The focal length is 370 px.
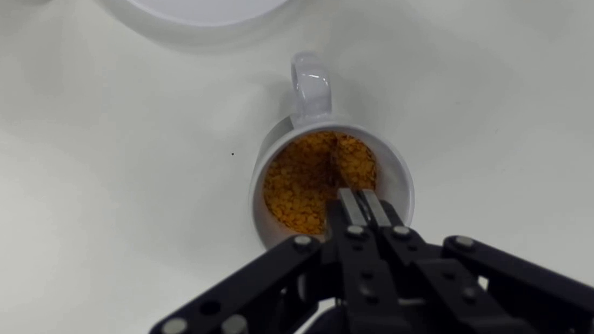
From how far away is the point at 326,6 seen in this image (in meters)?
0.269

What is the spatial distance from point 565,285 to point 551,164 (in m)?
0.247

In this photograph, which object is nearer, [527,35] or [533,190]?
[527,35]

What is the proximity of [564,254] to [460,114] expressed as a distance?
15.9 centimetres

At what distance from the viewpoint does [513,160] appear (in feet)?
1.002

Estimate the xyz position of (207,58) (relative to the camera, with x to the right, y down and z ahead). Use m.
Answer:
(-0.066, -0.080, 0.271)

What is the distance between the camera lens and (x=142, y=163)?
28.5 centimetres

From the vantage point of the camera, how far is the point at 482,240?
12.61 inches

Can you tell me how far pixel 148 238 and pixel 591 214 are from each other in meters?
0.371

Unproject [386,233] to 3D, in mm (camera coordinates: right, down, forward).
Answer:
(30, 22, 126)

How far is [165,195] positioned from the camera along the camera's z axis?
29.3 cm

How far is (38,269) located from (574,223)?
0.451 metres

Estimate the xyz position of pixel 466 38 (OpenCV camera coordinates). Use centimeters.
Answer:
(12.6, -9.6, 28.1)

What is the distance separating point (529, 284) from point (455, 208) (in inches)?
8.62

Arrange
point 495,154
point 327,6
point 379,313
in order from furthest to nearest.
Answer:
1. point 495,154
2. point 327,6
3. point 379,313

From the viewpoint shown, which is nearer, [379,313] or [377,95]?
[379,313]

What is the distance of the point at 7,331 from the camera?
309 millimetres

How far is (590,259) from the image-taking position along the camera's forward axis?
33.1 cm

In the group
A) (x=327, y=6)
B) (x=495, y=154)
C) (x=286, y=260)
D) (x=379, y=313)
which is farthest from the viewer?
(x=495, y=154)

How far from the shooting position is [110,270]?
0.997 feet

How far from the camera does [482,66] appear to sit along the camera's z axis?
287 millimetres

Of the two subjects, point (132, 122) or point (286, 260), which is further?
point (132, 122)

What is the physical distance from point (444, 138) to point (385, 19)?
0.337 ft
